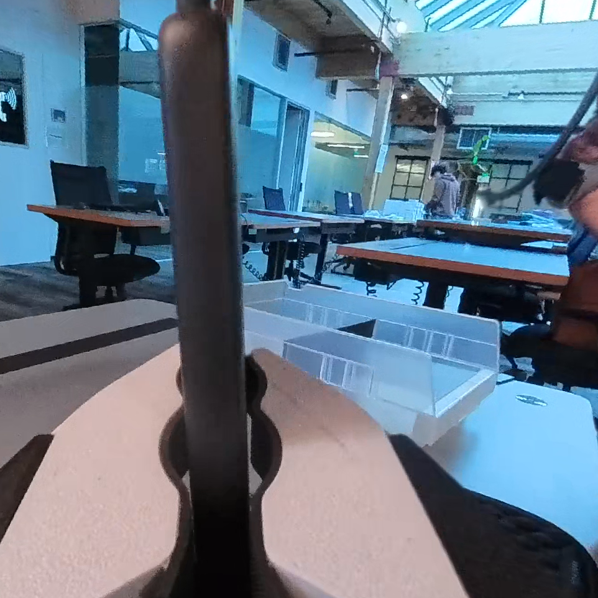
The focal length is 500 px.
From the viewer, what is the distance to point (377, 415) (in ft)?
1.418

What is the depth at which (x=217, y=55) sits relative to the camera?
3.25 inches

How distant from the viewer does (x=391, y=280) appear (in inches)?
80.41

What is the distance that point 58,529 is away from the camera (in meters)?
0.066

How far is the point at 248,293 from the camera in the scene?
64.4cm

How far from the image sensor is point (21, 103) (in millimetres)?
5005

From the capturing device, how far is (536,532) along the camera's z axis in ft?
1.051

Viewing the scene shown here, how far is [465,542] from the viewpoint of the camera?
0.072 metres
